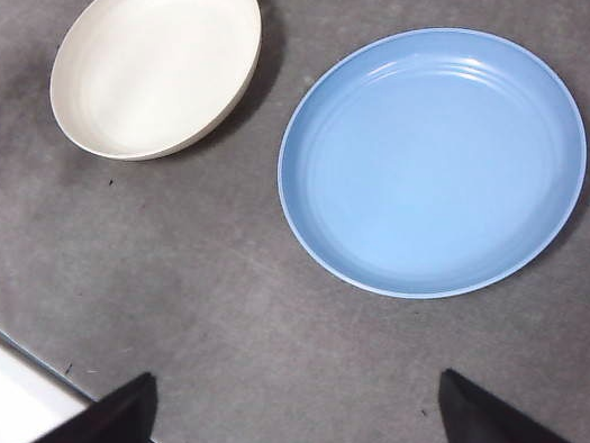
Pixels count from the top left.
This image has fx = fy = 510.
Q: Teleop here, how wide is the blue plate at pixel (x=434, y=161) so I can set the jaws? Reply in plain English.
A: Just about 20.1 cm.
Q: Which one's further back, the white plate at pixel (x=156, y=73) or the blue plate at pixel (x=434, y=161)? Reply in plain English.
A: I'd go with the white plate.
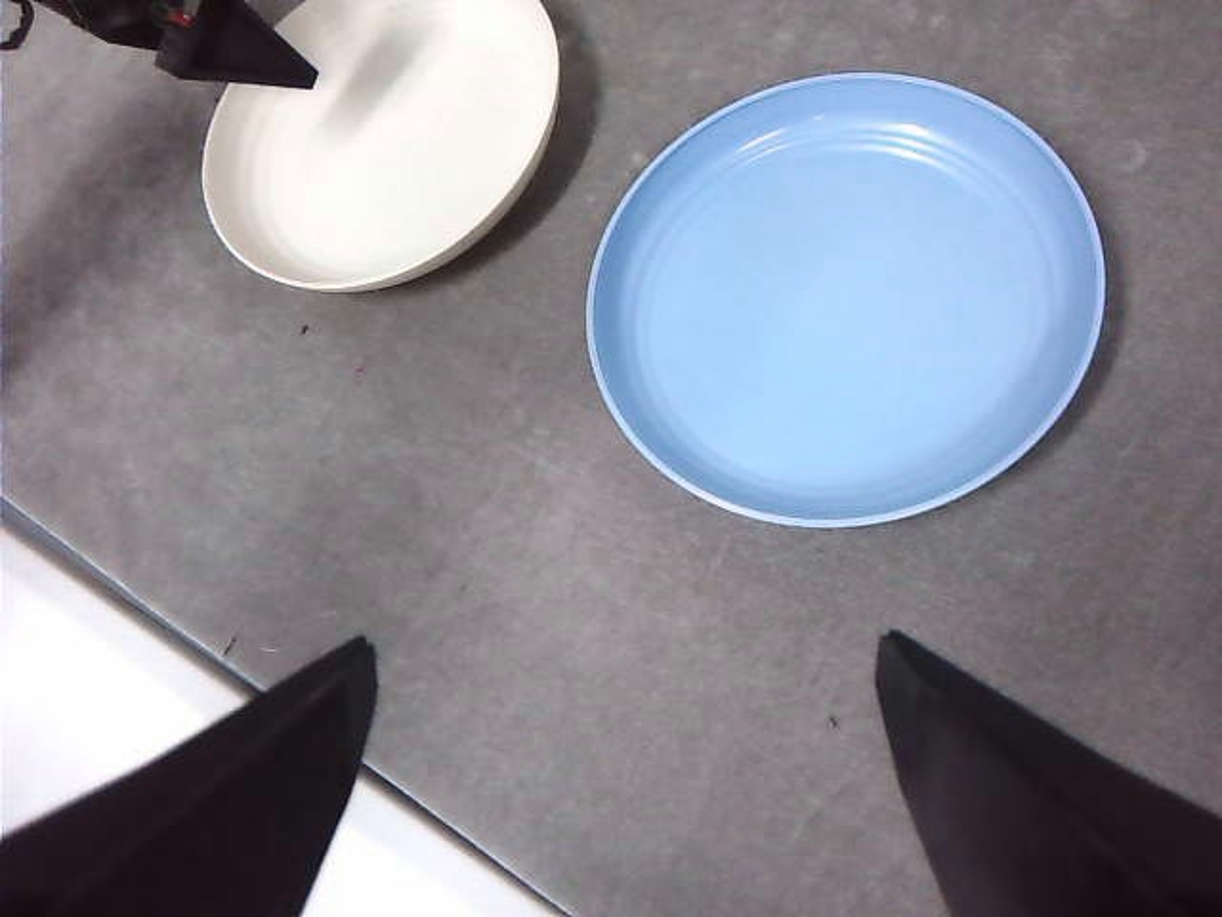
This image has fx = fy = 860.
Q: Which one's further back, the blue plate at pixel (x=848, y=297) or the white plate at pixel (x=380, y=144)? Reply in plain English.
A: I'd go with the white plate.
